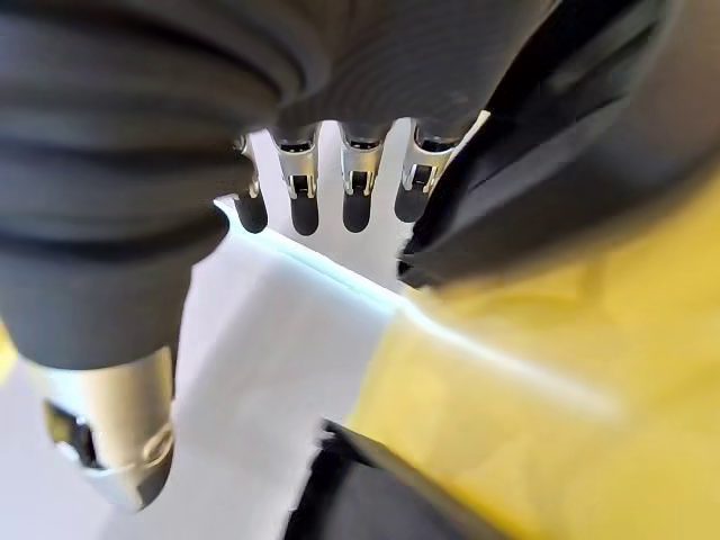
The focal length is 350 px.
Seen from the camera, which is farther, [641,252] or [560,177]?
[641,252]

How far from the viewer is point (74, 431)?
87mm

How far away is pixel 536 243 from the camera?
156 millimetres

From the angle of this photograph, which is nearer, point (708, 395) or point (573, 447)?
point (708, 395)

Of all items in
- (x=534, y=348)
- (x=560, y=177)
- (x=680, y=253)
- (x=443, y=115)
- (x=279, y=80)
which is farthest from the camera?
(x=534, y=348)

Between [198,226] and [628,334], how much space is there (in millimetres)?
194

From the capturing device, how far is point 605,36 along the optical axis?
0.12 m

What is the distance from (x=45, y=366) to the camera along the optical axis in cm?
7.2

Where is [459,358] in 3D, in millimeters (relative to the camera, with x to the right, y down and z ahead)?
(76, 47, 233)

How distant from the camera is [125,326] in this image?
2.64 inches

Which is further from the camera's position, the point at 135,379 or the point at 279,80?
the point at 135,379

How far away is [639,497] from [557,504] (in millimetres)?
33

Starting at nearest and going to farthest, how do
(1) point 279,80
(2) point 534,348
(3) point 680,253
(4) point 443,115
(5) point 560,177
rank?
(1) point 279,80, (4) point 443,115, (5) point 560,177, (3) point 680,253, (2) point 534,348

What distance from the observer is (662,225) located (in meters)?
0.17

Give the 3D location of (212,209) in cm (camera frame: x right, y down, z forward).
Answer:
(-2.5, -1.5, 6.8)

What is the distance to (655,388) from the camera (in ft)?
0.50

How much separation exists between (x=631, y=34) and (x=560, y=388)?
6.01 inches

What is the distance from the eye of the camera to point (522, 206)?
5.55 inches

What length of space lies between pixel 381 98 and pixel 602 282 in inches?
6.79

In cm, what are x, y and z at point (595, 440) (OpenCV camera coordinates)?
(11.4, 6.9, 16.1)

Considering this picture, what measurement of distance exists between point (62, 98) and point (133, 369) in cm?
5.6

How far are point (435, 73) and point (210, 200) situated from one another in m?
0.05

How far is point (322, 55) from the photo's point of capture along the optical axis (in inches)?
2.40
